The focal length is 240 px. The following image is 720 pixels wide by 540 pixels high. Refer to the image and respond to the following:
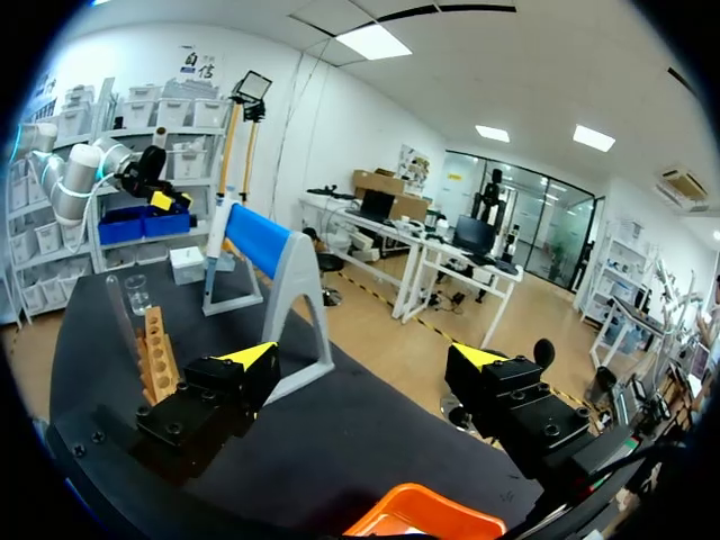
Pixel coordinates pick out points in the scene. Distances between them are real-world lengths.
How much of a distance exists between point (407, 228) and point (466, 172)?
14.359 ft

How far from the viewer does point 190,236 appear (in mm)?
1826

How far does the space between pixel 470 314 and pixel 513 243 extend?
1122 mm

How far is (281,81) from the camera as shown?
6.468ft

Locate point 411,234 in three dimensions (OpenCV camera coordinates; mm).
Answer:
(357, -229, 1805)

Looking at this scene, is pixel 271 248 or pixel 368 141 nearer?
pixel 271 248

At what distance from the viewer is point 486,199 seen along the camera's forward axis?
257.6 centimetres

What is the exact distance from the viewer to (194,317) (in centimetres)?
44.5

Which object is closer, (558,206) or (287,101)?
(287,101)

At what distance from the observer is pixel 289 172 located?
260.5 centimetres

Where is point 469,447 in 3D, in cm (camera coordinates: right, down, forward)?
(17.3, 30.2, 27.6)

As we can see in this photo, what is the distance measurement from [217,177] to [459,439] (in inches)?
82.68

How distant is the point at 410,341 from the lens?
177.6 cm

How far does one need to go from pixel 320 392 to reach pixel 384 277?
81.95 inches

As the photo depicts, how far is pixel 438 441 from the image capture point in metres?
0.291

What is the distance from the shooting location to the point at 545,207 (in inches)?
158.58

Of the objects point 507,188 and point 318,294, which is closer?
point 318,294
